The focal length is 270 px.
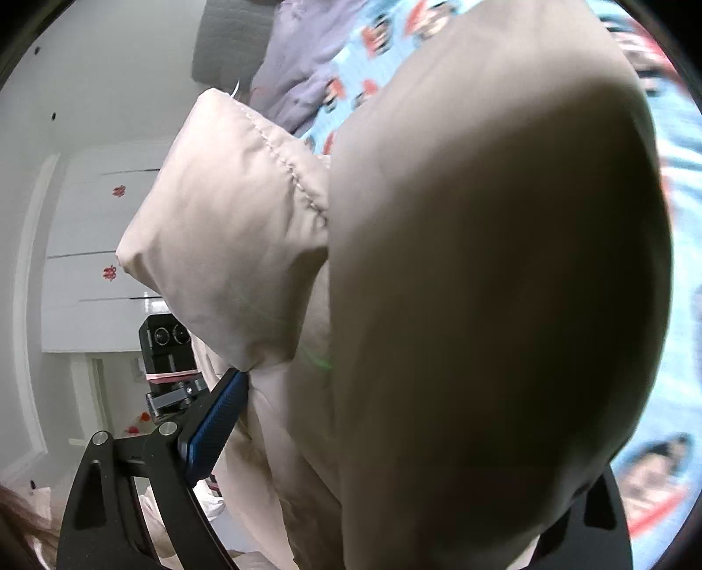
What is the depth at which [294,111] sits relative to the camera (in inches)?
18.34

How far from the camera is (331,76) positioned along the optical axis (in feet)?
1.062

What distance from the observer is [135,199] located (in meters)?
1.565

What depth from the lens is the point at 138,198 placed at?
1576mm

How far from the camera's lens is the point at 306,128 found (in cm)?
42.1

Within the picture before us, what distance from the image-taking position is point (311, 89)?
15.28 inches

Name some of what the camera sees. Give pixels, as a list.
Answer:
- purple-grey cloth (303, 57)

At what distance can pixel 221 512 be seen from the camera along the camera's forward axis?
9.09 inches

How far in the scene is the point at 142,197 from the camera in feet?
5.218
